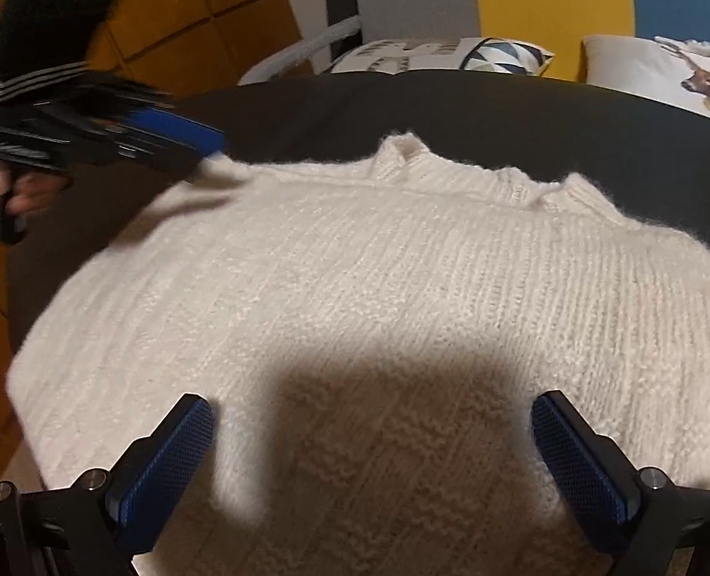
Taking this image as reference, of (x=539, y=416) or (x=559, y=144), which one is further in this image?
(x=559, y=144)

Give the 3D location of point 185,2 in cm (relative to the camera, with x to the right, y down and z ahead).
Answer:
(-58.6, -97.3, 97.0)

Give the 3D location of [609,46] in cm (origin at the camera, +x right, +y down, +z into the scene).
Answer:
(48.7, -47.2, 52.5)

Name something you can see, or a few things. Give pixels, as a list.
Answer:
- sweater (437, 345)

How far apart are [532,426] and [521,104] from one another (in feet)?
0.99

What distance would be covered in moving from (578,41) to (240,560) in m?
0.98

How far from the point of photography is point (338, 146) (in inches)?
12.88

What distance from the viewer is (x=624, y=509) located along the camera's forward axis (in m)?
0.05

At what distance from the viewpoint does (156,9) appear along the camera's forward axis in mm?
904

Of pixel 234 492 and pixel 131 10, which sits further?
pixel 131 10

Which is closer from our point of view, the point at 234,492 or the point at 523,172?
the point at 234,492

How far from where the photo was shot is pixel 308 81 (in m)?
0.51

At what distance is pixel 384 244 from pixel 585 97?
0.928 feet

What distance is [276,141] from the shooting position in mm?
377

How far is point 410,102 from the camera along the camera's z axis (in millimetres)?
354

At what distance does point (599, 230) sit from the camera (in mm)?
150

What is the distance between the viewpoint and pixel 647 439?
80 millimetres

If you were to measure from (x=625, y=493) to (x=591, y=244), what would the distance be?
113 mm
